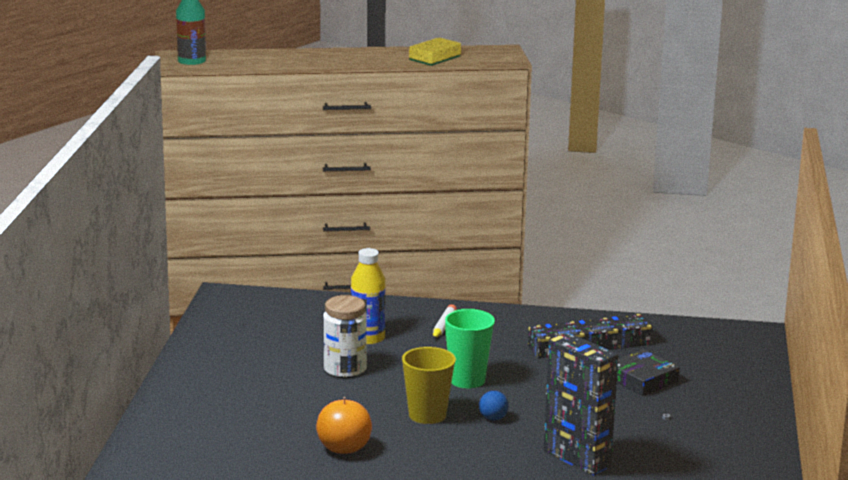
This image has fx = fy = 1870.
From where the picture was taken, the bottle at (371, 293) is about 2.91 metres away.
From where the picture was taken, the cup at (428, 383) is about 2.67 metres away.
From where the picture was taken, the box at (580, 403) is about 2.56 metres away.
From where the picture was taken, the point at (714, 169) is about 6.07 metres away.
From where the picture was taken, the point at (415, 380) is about 2.67 metres away.
